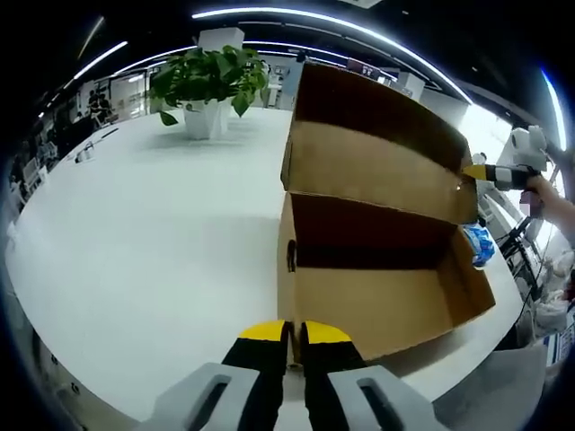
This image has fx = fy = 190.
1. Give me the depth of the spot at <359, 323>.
roughly 183 millimeters
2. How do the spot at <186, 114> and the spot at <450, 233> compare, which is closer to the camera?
the spot at <450, 233>
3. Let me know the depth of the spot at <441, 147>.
roughly 229 millimeters
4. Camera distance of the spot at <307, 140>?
roughly 193 millimeters
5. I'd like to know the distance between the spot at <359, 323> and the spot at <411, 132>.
roughly 275 millimeters
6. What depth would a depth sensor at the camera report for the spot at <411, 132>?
roughly 216 millimeters
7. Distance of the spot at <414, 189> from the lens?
roughly 226 millimeters
